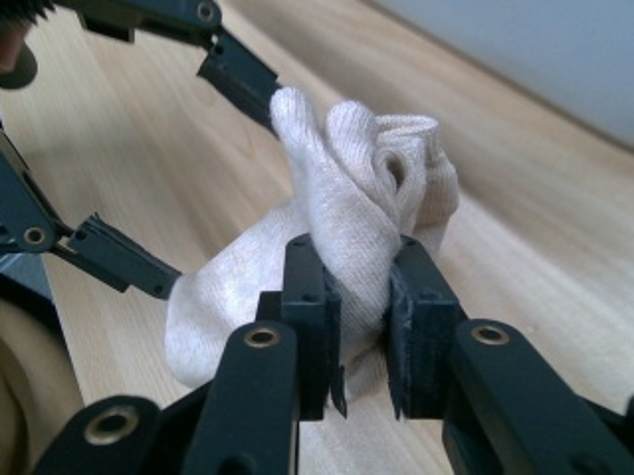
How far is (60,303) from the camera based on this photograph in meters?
0.212

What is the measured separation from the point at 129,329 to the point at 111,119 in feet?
0.443

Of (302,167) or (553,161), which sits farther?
(553,161)

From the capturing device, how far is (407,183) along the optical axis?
96 mm

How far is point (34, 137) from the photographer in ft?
0.914

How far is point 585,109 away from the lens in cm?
14.3

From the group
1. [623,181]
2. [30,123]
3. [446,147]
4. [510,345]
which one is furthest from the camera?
[30,123]

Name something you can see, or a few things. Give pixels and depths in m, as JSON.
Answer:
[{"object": "cream sock", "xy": [331, 228], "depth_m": 0.088}]

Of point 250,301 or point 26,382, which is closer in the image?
point 250,301

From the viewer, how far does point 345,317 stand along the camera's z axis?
0.286 ft

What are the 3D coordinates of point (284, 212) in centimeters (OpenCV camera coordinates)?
(-0.8, -0.6, 10.7)

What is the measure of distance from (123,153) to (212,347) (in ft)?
0.597

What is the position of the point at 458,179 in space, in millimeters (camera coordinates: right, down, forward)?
(53, -22, 162)

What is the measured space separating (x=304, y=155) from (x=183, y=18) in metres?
0.069

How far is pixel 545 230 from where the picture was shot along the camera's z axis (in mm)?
144

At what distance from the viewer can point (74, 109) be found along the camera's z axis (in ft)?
0.901

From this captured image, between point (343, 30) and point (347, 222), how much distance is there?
0.163 meters

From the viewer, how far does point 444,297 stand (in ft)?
0.235
